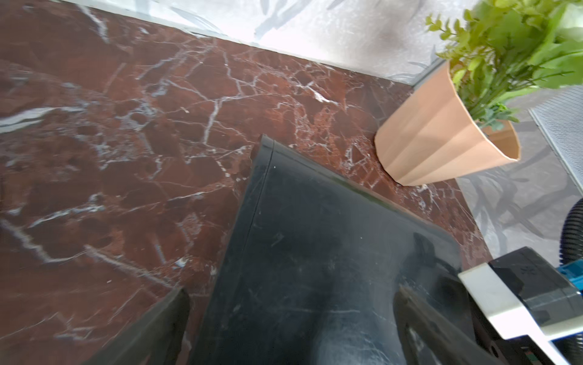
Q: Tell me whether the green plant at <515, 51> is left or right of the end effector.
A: right
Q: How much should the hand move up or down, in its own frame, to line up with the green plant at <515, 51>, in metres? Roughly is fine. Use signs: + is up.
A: 0.11
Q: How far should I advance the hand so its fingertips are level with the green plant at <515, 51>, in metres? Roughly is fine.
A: 0.26
